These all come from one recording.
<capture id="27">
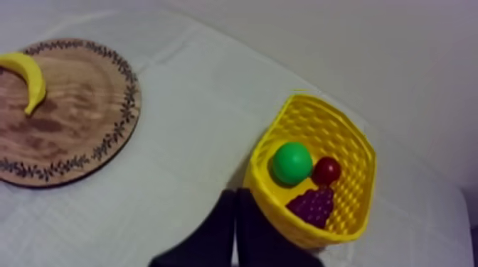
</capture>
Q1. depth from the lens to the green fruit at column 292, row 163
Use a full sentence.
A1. From the lens, the green fruit at column 292, row 163 is about 413 mm away.

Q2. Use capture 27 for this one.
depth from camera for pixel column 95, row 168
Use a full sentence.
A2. The distance between the lens and pixel column 95, row 168 is 325 mm.

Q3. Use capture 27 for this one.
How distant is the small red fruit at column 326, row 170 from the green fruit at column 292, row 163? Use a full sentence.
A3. From the green fruit at column 292, row 163 to the small red fruit at column 326, row 170 it is 72 mm.

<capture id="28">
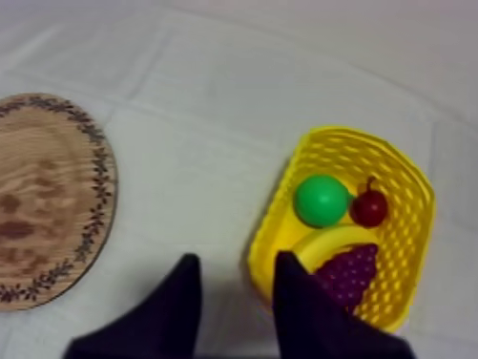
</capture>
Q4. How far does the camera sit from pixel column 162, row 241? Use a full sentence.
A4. The depth at pixel column 162, row 241 is 432 mm.

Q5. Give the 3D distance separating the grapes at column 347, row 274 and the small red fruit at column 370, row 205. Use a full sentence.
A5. The segment joining the grapes at column 347, row 274 and the small red fruit at column 370, row 205 has a length of 95 mm.

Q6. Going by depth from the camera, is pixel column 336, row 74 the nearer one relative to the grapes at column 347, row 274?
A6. no

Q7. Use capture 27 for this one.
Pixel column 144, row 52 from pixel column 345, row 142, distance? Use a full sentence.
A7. The estimated distance from pixel column 345, row 142 to pixel column 144, row 52 is 406 mm.

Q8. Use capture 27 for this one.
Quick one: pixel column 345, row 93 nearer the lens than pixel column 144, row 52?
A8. no

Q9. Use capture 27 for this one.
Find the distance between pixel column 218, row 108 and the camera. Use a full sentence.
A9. The distance from the camera to pixel column 218, row 108 is 480 mm.

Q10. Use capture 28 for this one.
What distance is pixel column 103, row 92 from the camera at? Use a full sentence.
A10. Looking through the camera, pixel column 103, row 92 is about 496 mm away.

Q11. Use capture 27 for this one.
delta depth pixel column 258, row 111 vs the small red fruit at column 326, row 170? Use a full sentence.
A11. Behind the small red fruit at column 326, row 170, at a greater camera distance, sits pixel column 258, row 111, by 72 mm.

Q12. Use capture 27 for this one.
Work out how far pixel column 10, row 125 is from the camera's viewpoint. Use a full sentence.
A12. Seen from the camera, pixel column 10, row 125 lies at a depth of 305 mm.

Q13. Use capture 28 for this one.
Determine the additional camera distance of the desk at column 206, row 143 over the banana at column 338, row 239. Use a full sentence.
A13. Along the optical axis, the desk at column 206, row 143 is offset behind the banana at column 338, row 239 by 67 mm.

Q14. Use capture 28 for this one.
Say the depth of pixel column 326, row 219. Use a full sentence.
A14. Looking through the camera, pixel column 326, row 219 is about 422 mm away.

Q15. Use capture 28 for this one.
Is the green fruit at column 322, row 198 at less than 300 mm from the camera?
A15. no

